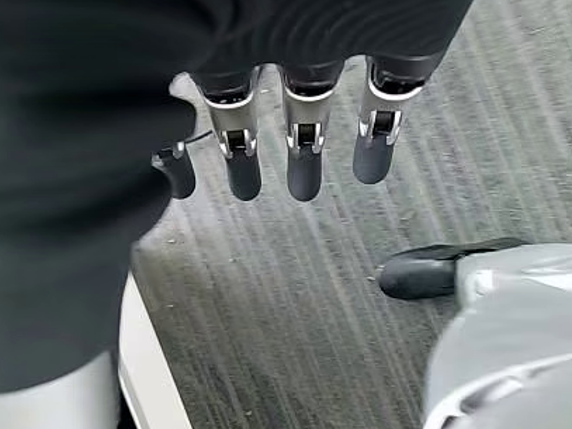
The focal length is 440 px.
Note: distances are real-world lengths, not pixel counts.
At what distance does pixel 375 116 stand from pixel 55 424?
0.13m

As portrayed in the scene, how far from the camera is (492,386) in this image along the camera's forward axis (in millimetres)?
148

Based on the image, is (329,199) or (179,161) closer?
(179,161)

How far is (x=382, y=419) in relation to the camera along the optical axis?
2.082 ft

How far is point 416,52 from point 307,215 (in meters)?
0.54

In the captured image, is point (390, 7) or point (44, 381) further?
point (390, 7)

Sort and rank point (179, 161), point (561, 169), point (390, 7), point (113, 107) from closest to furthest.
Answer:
point (113, 107) < point (390, 7) < point (179, 161) < point (561, 169)

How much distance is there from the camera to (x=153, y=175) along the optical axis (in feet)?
0.22

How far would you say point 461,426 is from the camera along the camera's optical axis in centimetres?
13.6

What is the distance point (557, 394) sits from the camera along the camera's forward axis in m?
0.13

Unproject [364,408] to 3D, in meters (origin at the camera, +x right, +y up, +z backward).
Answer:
(0.115, -0.285, -0.640)

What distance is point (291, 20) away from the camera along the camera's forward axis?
0.08 meters

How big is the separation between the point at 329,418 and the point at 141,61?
2.253ft

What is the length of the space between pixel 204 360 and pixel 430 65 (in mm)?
664

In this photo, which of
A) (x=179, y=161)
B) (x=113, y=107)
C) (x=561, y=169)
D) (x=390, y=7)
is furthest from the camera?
(x=561, y=169)

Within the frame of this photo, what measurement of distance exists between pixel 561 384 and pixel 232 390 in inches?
24.79

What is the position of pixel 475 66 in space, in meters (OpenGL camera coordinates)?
(0.237, 0.183, -0.579)

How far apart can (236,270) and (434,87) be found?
0.38 metres

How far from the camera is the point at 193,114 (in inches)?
2.91

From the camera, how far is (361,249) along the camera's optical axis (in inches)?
24.68

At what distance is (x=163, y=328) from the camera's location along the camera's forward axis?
2.361ft

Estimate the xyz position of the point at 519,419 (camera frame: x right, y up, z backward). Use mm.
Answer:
(66, -58, -125)
